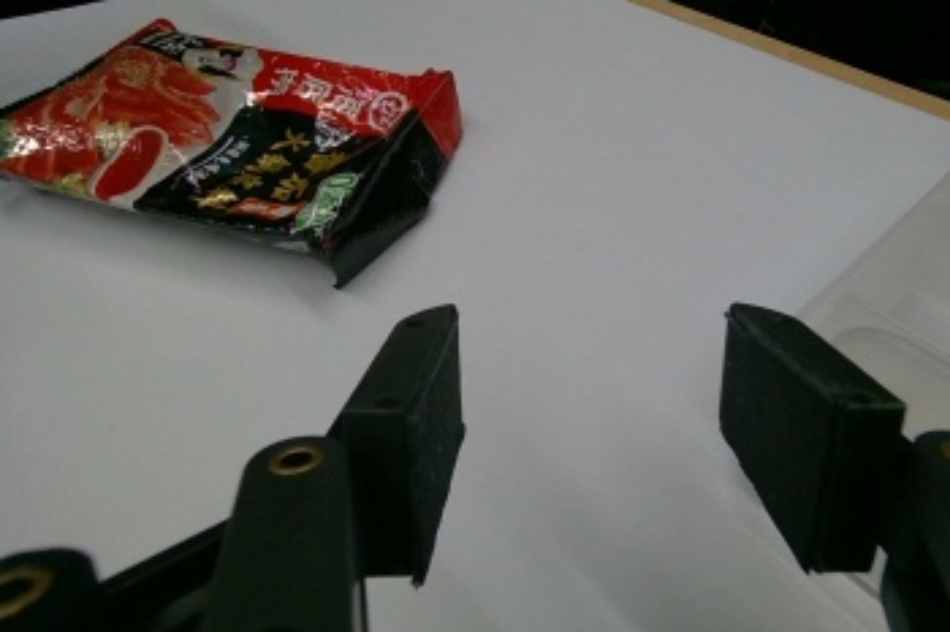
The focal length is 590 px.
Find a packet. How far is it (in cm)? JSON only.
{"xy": [223, 120], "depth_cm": 30.0}
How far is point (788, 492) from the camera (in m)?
0.084
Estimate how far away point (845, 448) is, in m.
0.073
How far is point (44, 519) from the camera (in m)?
0.179
